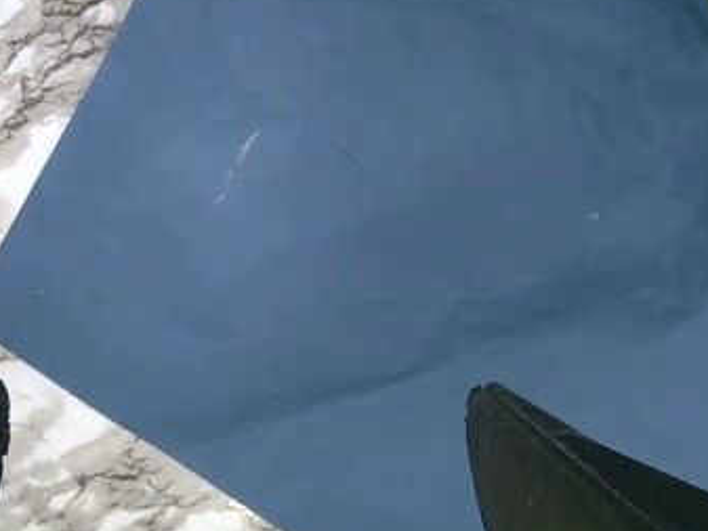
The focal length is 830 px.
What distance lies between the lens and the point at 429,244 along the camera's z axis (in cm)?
33.7

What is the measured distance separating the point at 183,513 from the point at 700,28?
0.936 ft

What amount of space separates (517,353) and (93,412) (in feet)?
0.59

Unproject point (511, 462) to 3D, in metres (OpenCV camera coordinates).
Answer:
(0.024, 0.030, 0.127)

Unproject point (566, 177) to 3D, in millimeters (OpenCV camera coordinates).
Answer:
(83, -34, 336)

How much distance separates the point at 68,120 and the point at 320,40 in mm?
107

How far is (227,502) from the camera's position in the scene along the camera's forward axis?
347 millimetres

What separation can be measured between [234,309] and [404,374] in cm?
7.5

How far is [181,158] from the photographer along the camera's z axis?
0.33m

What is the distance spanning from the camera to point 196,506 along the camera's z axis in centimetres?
34.7

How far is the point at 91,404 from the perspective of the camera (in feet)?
1.11

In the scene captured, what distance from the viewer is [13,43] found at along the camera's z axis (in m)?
0.32

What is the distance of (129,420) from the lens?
34.1 cm

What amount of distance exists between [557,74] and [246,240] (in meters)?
0.14

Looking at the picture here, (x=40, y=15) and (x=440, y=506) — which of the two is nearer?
(x=40, y=15)

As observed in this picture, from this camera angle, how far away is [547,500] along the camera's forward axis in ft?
0.36

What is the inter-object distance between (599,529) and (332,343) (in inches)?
9.79

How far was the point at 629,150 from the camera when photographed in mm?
336

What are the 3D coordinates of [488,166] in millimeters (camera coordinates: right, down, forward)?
(52, -39, 334)
